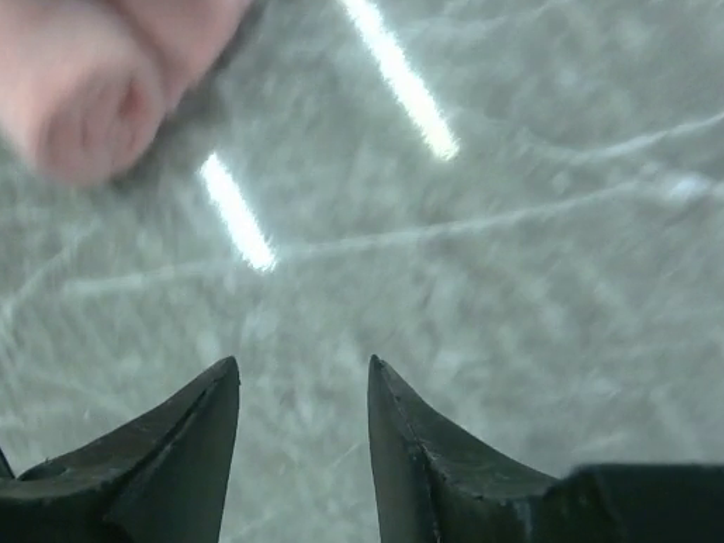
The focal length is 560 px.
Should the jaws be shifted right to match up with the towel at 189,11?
No
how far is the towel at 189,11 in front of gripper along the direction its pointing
0.232 m
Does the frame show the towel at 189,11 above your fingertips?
Yes
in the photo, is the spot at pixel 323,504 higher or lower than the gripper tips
Lower
